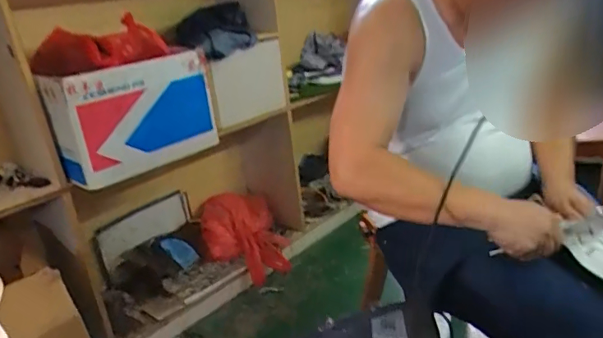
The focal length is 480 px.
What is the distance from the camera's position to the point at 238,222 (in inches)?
69.46

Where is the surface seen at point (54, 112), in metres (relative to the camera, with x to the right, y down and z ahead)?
(-0.550, -0.125, 1.076)

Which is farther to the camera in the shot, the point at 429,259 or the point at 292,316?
the point at 292,316

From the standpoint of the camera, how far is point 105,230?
5.324 feet

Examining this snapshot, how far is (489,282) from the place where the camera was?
31.97 inches

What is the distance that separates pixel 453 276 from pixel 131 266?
1.097 meters

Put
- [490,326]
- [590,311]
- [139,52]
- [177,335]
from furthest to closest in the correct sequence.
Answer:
[177,335] > [139,52] > [490,326] > [590,311]

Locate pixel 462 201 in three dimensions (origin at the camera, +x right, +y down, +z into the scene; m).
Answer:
(0.243, 0.049, 0.727)

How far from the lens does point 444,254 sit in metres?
0.850

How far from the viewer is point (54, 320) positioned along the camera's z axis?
109.9 cm

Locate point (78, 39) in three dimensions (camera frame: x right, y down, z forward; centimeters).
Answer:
(-53.5, -31.1, 116.0)

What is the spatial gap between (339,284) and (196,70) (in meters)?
0.910

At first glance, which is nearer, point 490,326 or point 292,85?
point 490,326

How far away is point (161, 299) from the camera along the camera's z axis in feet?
5.148

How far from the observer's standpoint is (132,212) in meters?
1.717

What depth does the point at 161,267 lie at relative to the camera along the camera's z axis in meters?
1.671

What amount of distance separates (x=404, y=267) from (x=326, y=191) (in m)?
1.153

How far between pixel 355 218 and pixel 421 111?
3.581 ft

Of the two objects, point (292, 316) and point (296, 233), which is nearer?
point (292, 316)

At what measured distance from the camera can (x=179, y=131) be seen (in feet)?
4.242

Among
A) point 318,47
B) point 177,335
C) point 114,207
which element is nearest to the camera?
point 177,335

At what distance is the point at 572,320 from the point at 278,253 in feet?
3.670

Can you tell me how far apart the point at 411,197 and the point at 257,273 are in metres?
1.103
